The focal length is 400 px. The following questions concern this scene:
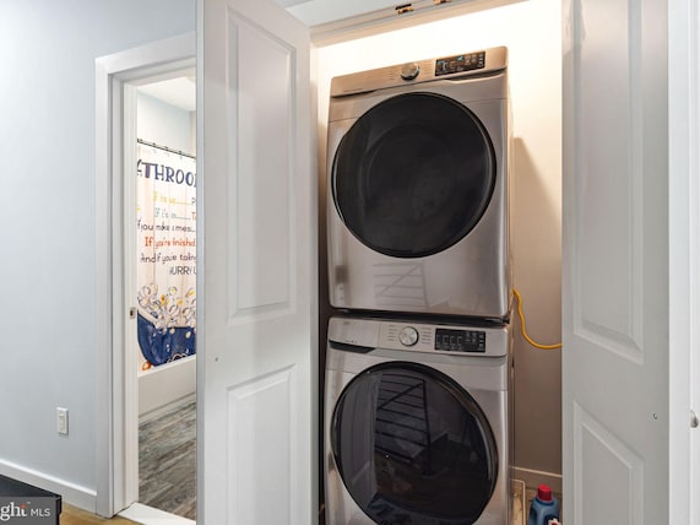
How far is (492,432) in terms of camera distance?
1.26 m

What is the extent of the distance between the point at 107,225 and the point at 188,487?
1425 mm

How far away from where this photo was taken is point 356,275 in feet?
4.87

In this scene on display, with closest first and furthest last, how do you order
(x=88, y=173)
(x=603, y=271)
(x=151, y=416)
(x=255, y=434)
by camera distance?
(x=603, y=271) → (x=255, y=434) → (x=88, y=173) → (x=151, y=416)

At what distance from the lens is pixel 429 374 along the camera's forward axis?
135 centimetres

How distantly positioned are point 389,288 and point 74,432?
1790 millimetres

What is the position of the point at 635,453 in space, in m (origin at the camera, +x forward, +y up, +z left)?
(0.78, -0.38, -0.57)

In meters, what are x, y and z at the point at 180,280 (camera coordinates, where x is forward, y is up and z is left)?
(3.35, -0.15, 1.39)

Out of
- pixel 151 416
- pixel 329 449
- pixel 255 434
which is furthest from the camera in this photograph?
pixel 151 416

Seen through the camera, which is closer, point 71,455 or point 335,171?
point 335,171

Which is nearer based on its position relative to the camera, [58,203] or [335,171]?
[335,171]

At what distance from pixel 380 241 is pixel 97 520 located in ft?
6.12

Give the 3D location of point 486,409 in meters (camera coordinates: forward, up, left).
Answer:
(1.26, -0.47, -0.43)

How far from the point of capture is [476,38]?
77.9 inches

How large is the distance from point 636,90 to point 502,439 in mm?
1021

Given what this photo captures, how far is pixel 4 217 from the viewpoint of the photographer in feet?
7.45

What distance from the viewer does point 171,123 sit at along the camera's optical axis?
363 cm

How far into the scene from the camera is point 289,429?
1405 mm

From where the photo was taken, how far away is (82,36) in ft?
6.64

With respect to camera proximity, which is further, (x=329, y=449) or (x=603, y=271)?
(x=329, y=449)

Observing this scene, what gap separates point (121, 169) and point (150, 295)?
141 cm

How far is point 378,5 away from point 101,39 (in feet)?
4.85

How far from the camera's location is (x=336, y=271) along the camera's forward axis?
1.52 m
